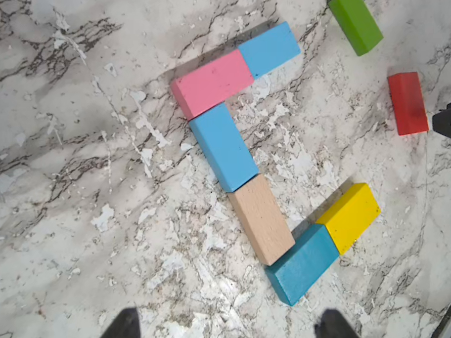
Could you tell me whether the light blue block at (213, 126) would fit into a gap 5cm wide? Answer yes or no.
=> Yes.
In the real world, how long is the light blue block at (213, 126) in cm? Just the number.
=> 5.8
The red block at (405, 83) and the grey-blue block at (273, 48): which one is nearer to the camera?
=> grey-blue block
